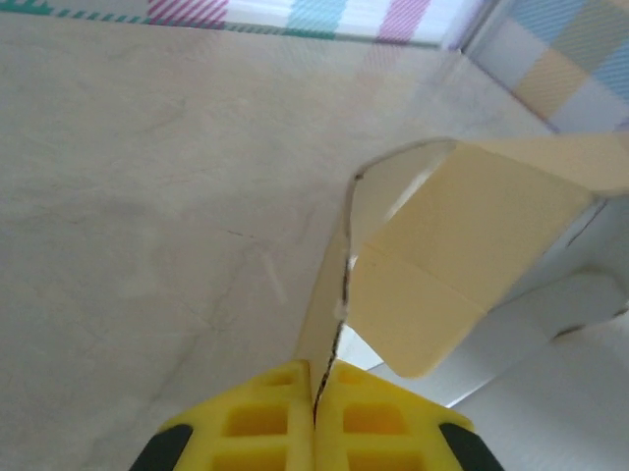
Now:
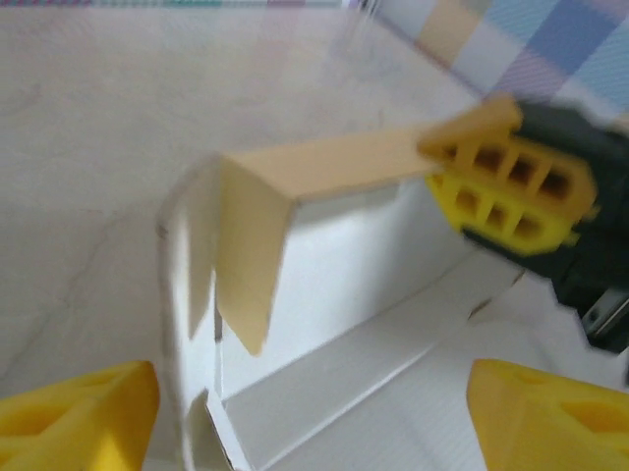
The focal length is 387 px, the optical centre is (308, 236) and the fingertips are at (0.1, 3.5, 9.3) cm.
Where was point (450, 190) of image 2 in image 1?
out of view
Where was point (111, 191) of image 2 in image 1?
[248, 213]
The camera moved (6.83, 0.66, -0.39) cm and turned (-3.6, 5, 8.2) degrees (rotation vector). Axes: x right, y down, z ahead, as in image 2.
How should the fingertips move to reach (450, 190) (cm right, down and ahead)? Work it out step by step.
Same point in image 1: out of view, so can't triangulate
Depth by eye ≈ 15.3 cm
Right of the camera = (x − centre x) × depth / focal length = (450 − 308) × 15.3 / 387 = 5.6 cm
Down from the camera = (y − centre y) × depth / focal length = (190 − 236) × 15.3 / 387 = -1.8 cm
Offset = (right, down, depth) − fingertips = (5.6, -1.8, 15.3) − (0.1, 3.5, 9.3) = (5.5, -5.3, 6.0) cm
Is that point where the fingertips would close? no
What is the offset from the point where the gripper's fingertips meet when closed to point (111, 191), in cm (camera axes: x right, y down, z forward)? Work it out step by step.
Same point in image 1: (248, 213)
Lens distortion: small
Without the rotation = (248, 213) rotated by (3.6, -5, -8.2) degrees = (208, 199)
Parallax in x = 208 − 111 = 97 px
Pixels from centre = 208 − 308 = -100 px
Depth = (focal length × move right − pixels from centre × move ahead) / parallax = (387 × 6.83 − (-100) × (-0.39)) / 97 = (2643.21 − 39) / 97 = 2604.21 / 97 = 26.8 cm
Right of the camera ≈ -13.8 cm
Down from the camera ≈ -3.1 cm
Offset = (right, down, depth) − fingertips = (-13.8, -3.1, 26.8) − (0.1, 3.5, 9.3) = (-13.9, -6.6, 17.5) cm
Is that point where the fingertips would close? no
